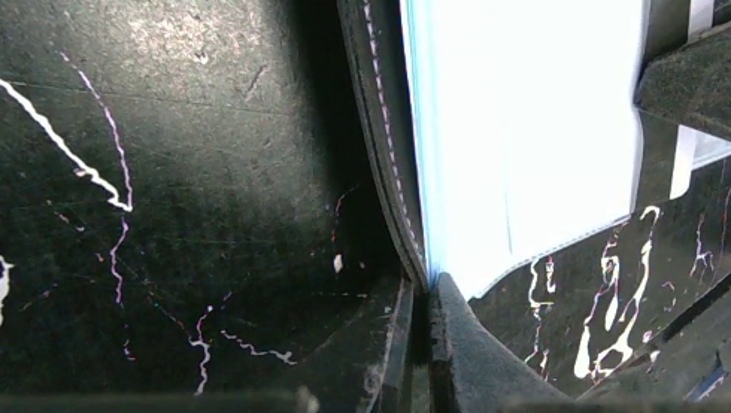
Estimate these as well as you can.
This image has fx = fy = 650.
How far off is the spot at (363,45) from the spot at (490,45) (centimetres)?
2.7 cm

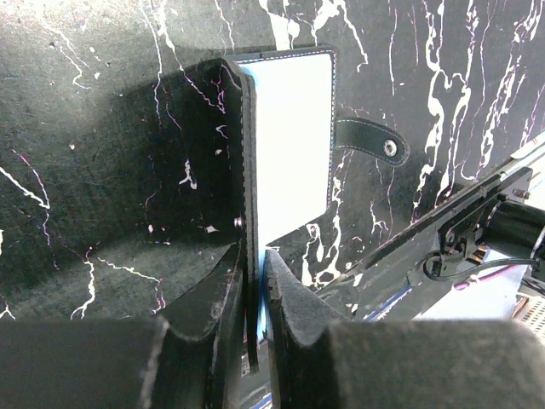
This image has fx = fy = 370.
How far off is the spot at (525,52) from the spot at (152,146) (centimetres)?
38.4 cm

